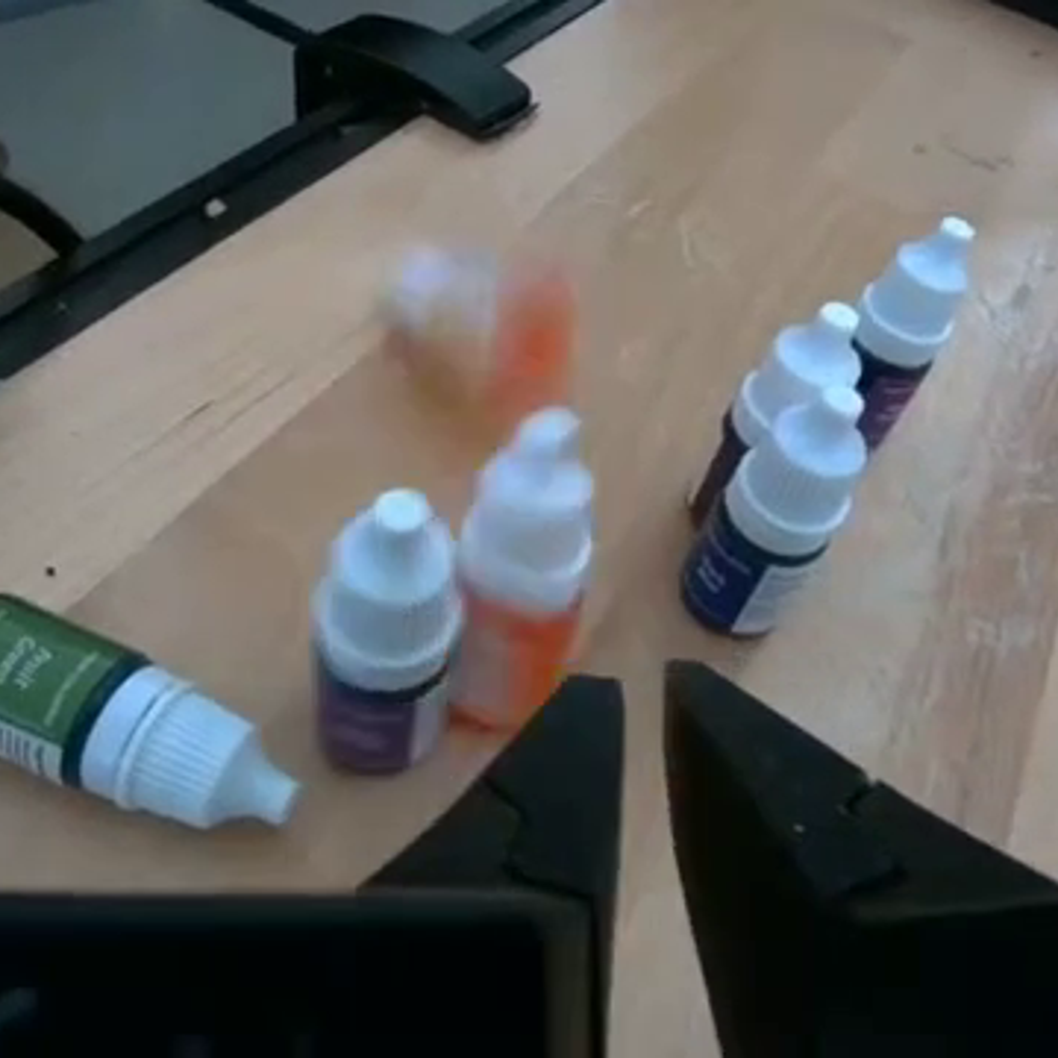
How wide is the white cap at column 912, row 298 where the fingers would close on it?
14 mm.
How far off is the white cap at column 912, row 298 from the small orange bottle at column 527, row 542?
97 mm.
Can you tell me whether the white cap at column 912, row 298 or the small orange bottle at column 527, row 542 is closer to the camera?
The small orange bottle.
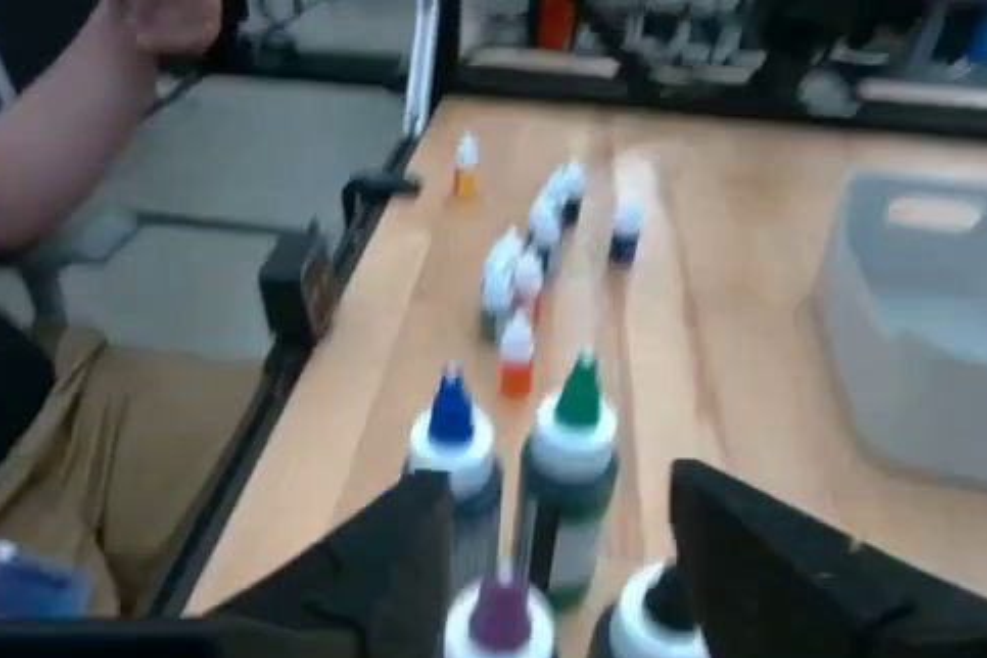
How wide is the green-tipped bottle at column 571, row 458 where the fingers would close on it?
31 mm.
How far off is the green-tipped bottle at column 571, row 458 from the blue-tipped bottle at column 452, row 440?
39 mm.
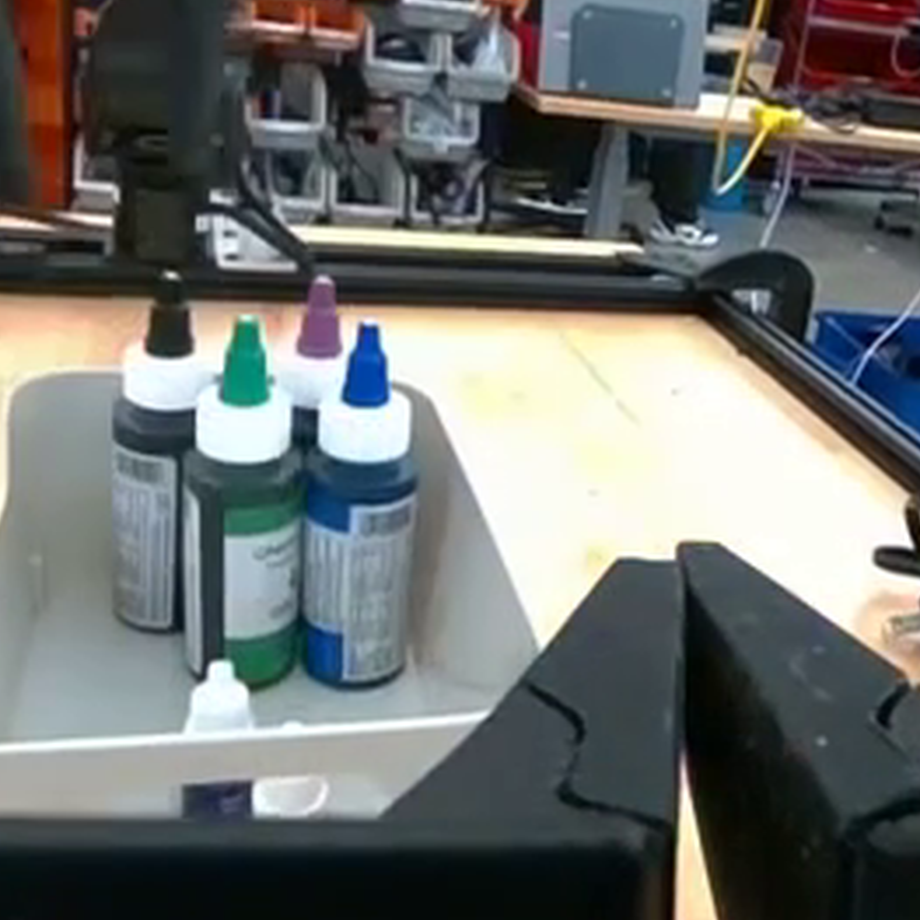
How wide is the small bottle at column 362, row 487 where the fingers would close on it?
31 mm.
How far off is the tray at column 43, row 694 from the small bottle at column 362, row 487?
119 mm.
